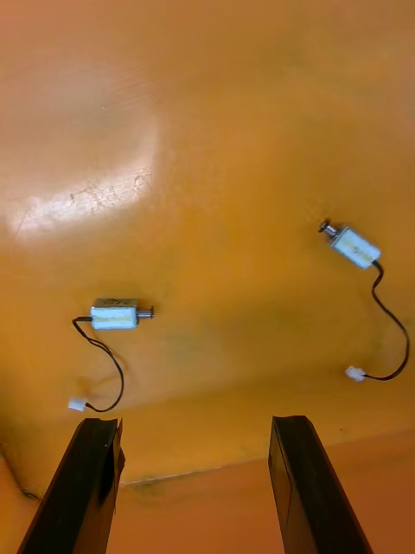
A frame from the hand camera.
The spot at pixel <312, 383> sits 179 mm from the camera.
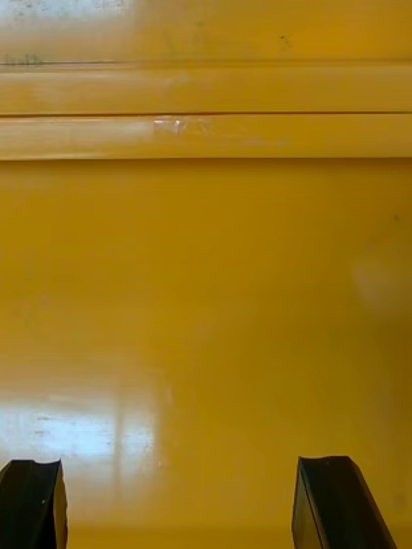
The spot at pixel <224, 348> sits 282 mm from the camera.
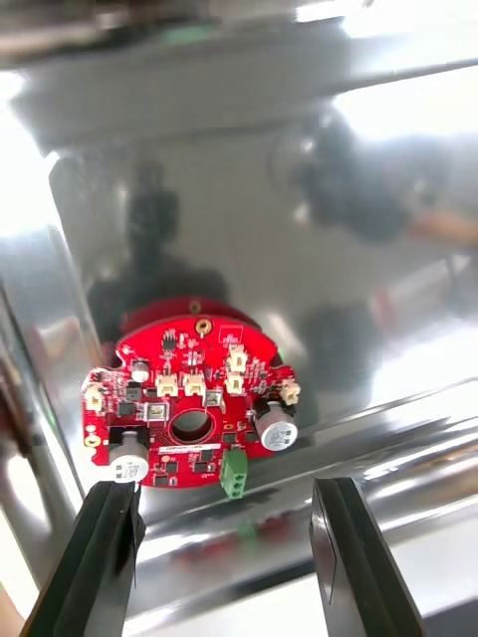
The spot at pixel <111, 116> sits 144 mm from the camera.
